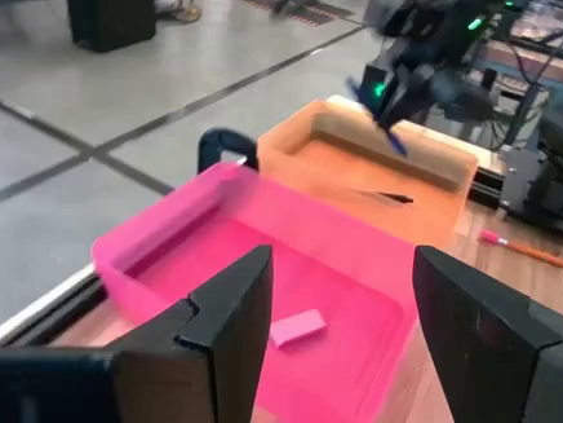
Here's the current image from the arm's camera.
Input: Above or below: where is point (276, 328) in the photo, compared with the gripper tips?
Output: below
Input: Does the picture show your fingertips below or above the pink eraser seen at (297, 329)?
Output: above
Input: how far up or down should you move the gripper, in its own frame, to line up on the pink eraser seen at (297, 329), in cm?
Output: 18.8 cm down
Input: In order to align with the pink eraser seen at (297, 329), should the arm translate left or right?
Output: left
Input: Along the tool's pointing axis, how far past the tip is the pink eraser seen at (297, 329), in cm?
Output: about 21.7 cm
